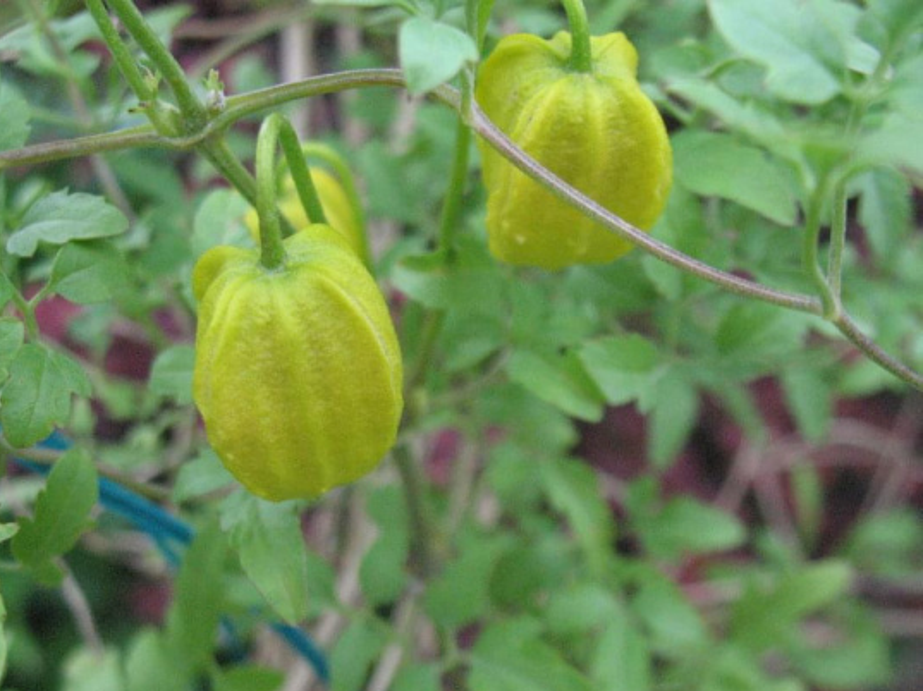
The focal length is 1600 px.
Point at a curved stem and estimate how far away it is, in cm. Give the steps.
Location: (268, 195)
Edge pixels: (267, 119), (270, 269)
Size in the image = sqrt((270 - 267)**2 + (269 - 119)**2) = 150 px
Physical size ~ 2.0 cm
Depth = focal length * physical size / size in the image = 1600 * 2.0 / 150 = 21.3 cm
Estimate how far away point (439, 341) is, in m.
0.296
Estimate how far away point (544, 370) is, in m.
0.273
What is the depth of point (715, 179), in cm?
23.0
